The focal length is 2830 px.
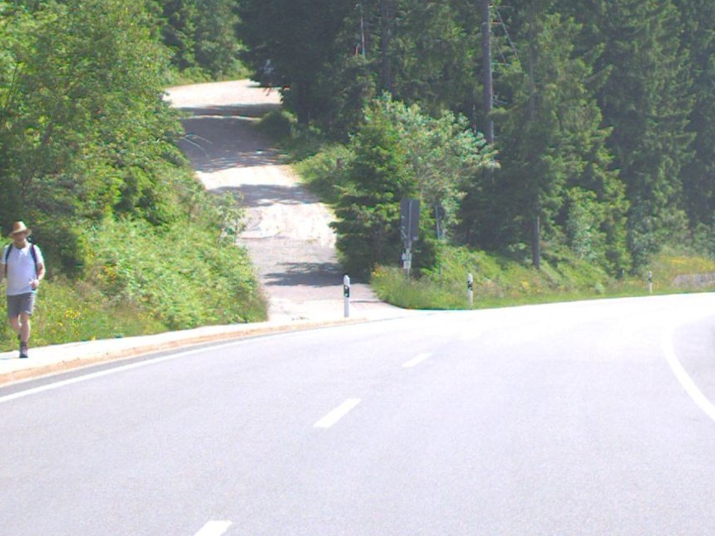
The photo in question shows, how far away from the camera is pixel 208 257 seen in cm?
6325

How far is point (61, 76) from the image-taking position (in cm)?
5407

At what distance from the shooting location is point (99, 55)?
54.3 m

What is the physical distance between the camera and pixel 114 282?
55076 mm

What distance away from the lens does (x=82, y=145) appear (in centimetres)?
5366

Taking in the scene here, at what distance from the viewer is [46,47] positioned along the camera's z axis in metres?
54.7
